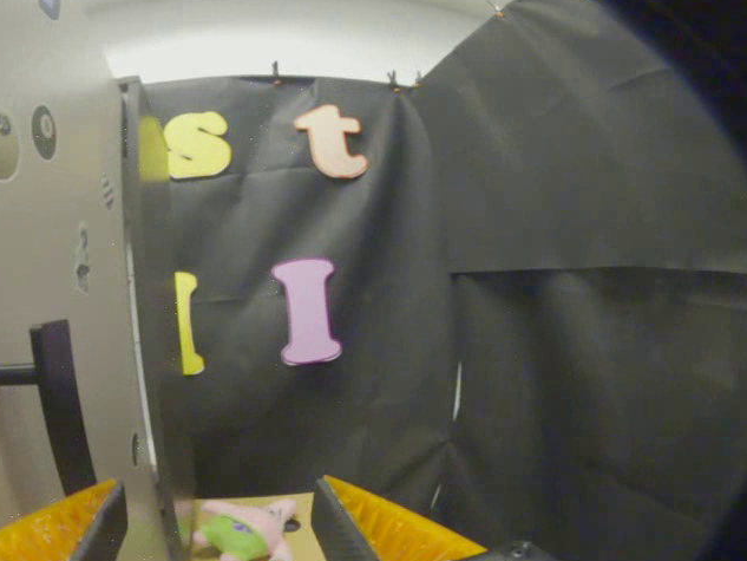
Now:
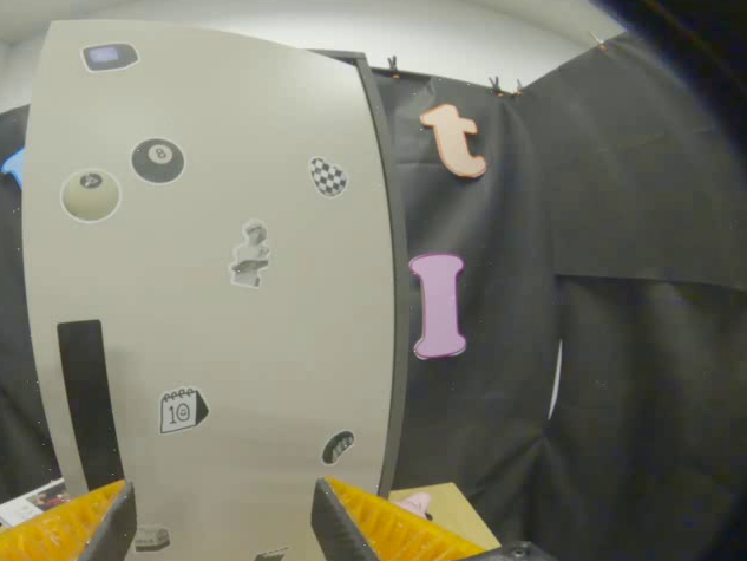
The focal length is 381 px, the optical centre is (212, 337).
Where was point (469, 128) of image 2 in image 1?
[350, 126]
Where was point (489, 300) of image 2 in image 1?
[370, 303]
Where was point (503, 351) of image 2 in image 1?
[393, 355]
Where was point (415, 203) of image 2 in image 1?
[284, 209]
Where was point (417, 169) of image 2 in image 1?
[287, 175]
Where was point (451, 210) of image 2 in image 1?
[324, 214]
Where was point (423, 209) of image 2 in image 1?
[292, 215]
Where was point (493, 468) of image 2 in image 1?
[394, 476]
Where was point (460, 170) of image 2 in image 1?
[336, 171]
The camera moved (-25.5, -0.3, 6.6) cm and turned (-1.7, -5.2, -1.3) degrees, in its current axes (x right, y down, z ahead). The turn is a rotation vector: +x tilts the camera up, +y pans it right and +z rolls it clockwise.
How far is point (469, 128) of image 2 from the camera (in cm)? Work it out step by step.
Same point in image 1: (350, 126)
Lens distortion: too large to triangulate
Depth ≈ 72.2 cm
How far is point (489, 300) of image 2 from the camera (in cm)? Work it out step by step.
Same point in image 1: (370, 303)
Lens distortion: too large to triangulate
Depth ≈ 80.7 cm
